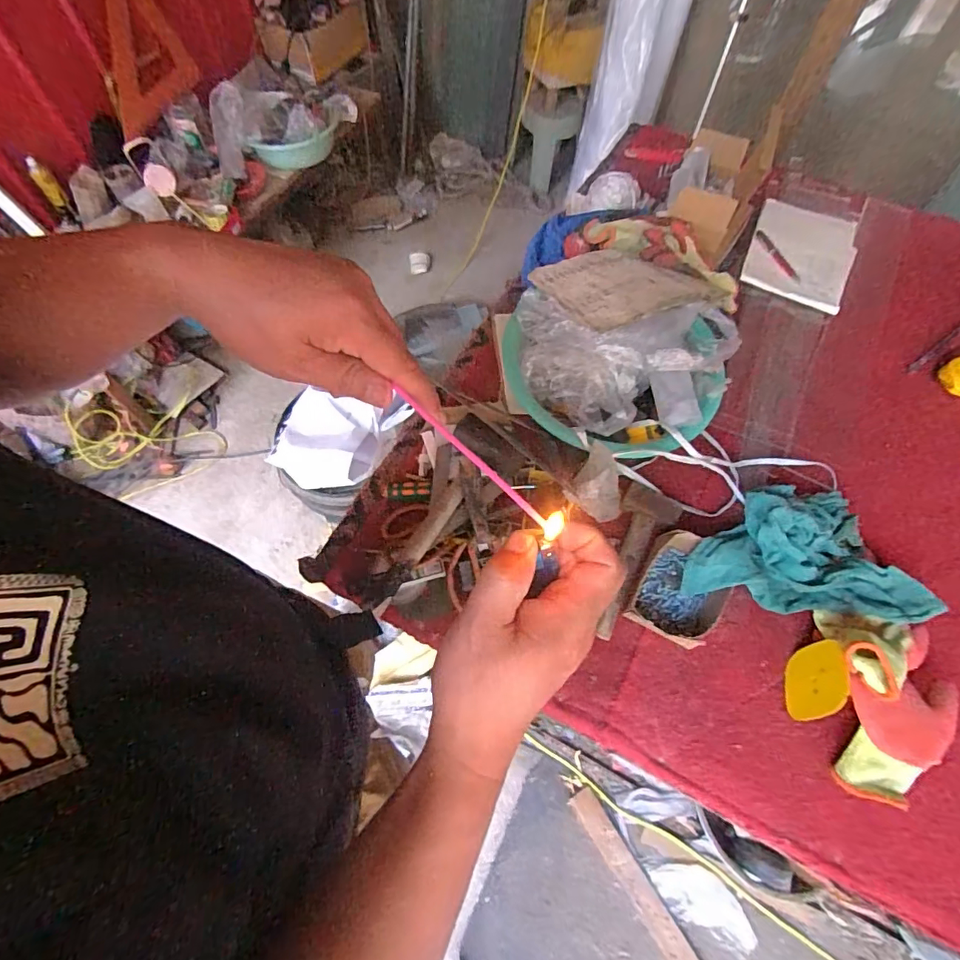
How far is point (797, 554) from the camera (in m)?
0.633
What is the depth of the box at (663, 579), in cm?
65.0
